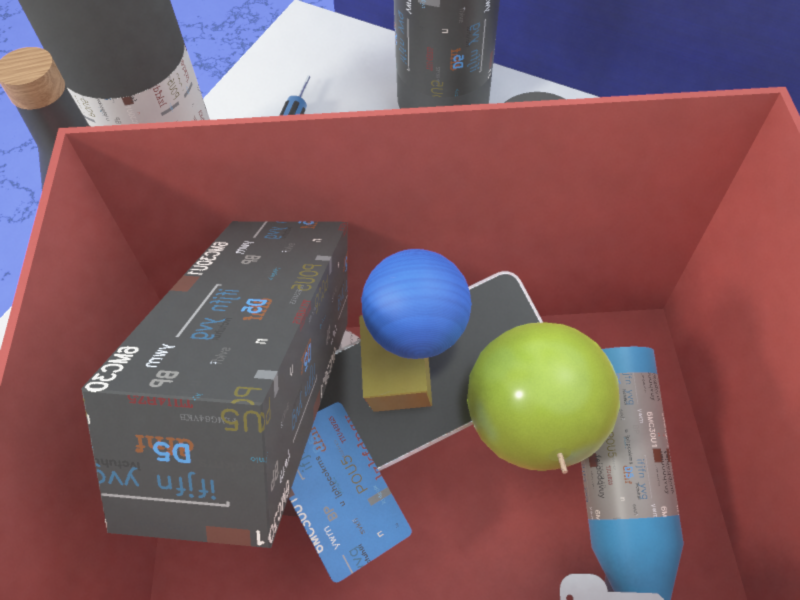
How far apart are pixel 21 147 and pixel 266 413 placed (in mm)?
2000

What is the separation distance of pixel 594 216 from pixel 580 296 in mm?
96

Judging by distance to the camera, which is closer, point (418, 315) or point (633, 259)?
point (418, 315)

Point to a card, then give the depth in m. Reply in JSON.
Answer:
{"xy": [344, 497], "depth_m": 0.408}

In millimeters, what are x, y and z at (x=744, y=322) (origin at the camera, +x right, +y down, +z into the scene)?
(205, 13, 436)

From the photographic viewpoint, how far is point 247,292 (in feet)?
1.167

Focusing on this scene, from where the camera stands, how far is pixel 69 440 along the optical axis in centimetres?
36.3

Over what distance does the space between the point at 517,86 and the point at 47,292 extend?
496mm

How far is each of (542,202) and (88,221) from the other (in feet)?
0.861

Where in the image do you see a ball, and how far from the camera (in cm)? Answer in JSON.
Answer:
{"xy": [416, 304], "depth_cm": 35.2}

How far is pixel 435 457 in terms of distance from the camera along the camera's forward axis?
19.98 inches

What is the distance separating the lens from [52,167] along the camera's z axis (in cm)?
36.6

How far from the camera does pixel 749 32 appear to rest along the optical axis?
0.670m

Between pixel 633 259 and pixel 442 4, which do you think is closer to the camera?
pixel 633 259

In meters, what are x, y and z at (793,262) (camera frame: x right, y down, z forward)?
(0.204, -0.019, 0.379)

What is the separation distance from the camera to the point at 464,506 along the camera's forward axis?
0.489 metres

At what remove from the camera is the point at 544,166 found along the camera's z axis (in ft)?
1.379

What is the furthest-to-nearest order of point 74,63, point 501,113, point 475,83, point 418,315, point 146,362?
point 475,83, point 74,63, point 501,113, point 418,315, point 146,362

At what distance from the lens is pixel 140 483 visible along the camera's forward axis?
29.1 centimetres
